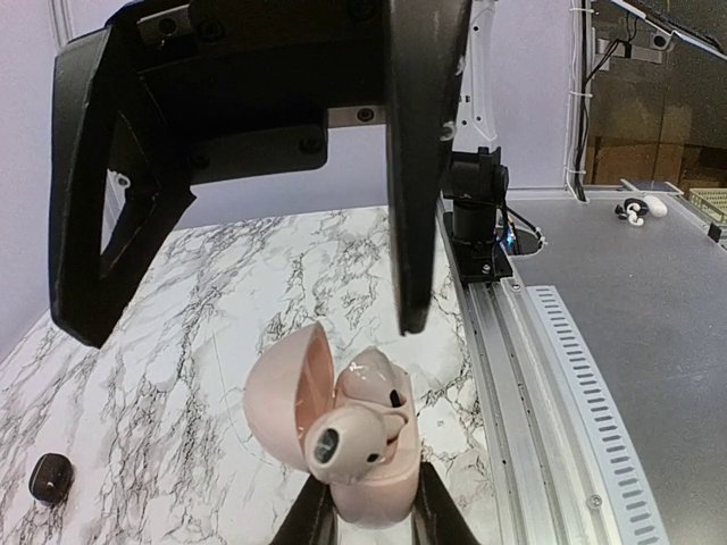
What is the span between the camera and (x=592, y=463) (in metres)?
0.244

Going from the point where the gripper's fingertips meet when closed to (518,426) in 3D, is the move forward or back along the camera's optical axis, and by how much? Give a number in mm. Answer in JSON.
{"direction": "forward", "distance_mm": 195}

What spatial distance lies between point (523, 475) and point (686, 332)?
279 millimetres

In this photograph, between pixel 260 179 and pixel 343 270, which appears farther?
pixel 260 179

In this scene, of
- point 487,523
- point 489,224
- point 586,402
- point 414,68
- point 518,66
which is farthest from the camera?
point 518,66

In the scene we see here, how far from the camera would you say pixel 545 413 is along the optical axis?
0.293 metres

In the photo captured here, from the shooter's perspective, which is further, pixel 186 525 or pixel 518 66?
pixel 518 66

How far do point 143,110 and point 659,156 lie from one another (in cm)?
306.8

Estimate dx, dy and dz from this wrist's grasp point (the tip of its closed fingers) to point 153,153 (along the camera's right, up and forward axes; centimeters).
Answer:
(-6.6, 9.1, 0.6)

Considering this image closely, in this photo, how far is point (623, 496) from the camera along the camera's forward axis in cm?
21.4

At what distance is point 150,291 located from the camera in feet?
1.761

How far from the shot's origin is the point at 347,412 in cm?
6.7

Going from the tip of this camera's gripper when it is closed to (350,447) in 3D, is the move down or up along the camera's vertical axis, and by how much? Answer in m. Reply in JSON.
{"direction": "up", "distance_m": 0.023}

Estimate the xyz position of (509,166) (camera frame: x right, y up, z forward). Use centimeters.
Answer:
(27.0, 22.1, 69.0)

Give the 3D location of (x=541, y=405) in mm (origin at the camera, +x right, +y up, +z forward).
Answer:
(150, -110, 302)

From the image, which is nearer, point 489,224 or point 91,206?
point 91,206

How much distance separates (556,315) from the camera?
0.396 meters

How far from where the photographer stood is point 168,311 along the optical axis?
483mm

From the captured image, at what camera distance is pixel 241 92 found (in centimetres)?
10.3

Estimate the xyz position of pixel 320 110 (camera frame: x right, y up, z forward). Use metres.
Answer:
(-0.016, 0.054, 0.113)

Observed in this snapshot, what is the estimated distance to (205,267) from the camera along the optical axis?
0.577 meters

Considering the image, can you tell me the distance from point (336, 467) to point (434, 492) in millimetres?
26

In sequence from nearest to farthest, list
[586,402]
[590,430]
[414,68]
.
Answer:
[414,68] → [590,430] → [586,402]

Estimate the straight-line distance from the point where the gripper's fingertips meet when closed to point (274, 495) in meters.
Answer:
0.214

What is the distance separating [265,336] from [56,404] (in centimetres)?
29.0

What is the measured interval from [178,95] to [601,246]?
1.881 ft

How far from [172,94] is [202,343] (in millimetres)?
374
